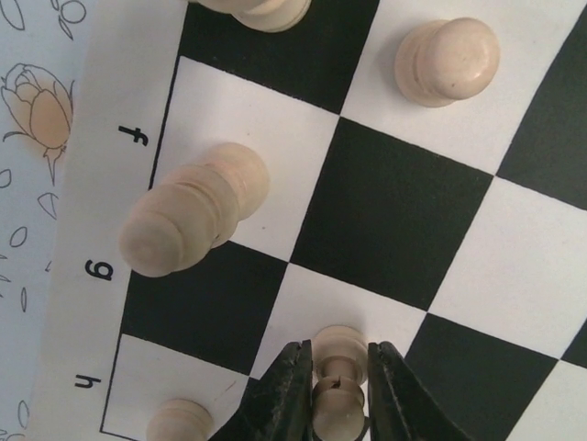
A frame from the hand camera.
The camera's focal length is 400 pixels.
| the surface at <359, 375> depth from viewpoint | 9.1 centimetres |
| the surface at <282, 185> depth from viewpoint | 9.3 centimetres |
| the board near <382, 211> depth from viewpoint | 9.1 centimetres |
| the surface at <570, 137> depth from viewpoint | 7.9 centimetres |
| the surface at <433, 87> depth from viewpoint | 6.0 centimetres |
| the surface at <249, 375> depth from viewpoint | 11.2 centimetres |
